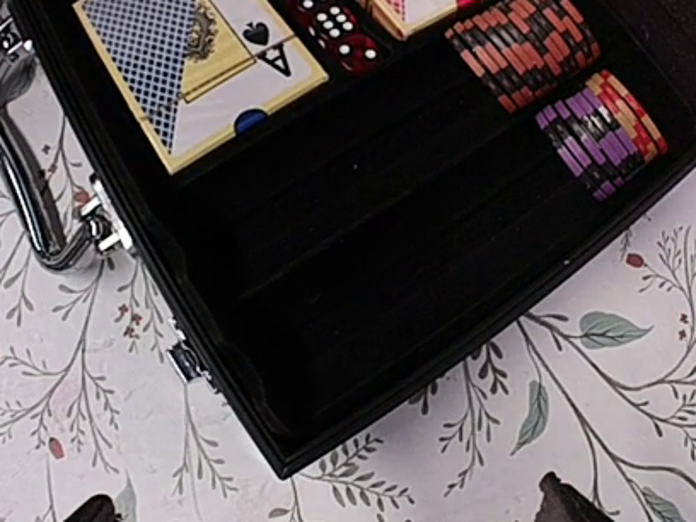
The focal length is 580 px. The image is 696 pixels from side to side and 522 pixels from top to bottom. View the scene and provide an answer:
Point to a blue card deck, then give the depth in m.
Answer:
(203, 34), 0.196 m

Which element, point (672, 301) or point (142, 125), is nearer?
point (142, 125)

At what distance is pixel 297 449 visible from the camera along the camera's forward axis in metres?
0.164

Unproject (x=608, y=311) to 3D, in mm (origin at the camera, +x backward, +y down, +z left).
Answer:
(-210, 20, -101)

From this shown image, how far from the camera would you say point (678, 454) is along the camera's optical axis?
200 mm

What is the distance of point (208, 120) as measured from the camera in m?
0.190

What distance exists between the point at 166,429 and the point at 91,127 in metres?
0.108

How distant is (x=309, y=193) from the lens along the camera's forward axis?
0.206 metres

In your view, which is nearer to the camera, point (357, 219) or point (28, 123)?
point (357, 219)

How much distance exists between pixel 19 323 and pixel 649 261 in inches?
9.81

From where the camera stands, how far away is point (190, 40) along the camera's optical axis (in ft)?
0.642

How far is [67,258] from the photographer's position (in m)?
0.189

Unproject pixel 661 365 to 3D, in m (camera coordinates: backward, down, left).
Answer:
(-0.207, 0.043, -0.124)

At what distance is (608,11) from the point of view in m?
0.193

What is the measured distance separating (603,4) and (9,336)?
0.261 m

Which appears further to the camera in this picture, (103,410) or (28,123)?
(28,123)

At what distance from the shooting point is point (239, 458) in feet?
0.633

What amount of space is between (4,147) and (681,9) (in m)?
0.278
